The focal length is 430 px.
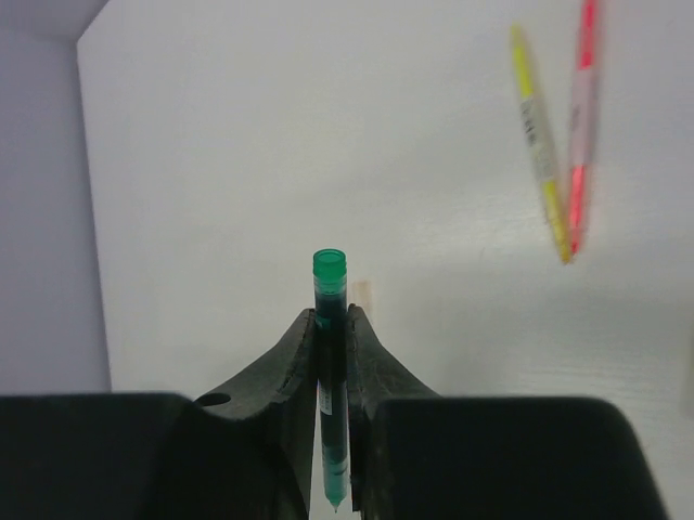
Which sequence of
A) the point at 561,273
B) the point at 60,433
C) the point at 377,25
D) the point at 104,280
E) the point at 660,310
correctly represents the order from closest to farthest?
the point at 60,433 < the point at 660,310 < the point at 561,273 < the point at 377,25 < the point at 104,280

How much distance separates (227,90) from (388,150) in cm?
21.2

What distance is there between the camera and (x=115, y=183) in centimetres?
60.9

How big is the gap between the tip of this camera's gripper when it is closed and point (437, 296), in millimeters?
145

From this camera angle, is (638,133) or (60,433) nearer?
(60,433)

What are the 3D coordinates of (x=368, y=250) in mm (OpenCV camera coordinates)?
(14, -9, 316)

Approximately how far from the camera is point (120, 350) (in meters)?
0.633

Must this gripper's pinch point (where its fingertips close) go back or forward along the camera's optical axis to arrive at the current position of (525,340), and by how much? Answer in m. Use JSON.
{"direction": "forward", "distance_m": 0.095}

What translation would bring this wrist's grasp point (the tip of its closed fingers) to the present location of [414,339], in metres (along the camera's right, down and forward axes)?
(0.050, 0.033, 0.144)

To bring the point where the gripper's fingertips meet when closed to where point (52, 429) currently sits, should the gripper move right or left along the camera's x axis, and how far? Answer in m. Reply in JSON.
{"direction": "left", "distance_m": 0.018}

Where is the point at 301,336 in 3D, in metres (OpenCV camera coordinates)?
(-0.012, 0.019, 0.112)

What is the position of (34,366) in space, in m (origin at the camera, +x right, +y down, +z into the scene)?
(-0.467, 0.154, 0.629)

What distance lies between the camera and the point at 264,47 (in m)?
0.378

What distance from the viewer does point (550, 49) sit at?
0.225 metres

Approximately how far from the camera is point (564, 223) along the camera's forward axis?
223 millimetres

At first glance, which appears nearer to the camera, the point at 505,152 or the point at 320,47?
the point at 505,152

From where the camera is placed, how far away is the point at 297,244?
366 mm

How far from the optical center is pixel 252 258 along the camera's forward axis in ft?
1.341

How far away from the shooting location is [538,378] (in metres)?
0.240

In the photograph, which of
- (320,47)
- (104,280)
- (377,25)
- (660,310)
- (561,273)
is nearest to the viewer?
(660,310)

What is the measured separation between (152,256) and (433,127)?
41.6cm

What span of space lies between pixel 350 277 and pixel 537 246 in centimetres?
14.0

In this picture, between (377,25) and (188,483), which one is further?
(377,25)

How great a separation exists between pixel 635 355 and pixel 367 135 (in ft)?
0.700

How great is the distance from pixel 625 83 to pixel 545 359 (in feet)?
0.478

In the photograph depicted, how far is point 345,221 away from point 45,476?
30.2 cm

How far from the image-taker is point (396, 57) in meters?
0.289
